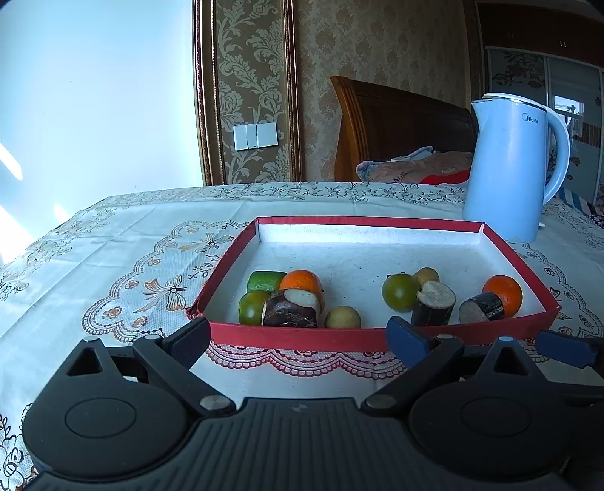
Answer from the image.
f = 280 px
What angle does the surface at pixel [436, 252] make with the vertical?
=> 88°.
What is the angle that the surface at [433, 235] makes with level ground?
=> 76°.
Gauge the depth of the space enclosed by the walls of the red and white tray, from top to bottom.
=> 3.1 centimeters.
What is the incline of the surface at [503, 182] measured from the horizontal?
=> 81°.
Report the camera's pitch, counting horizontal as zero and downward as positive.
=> 27°.
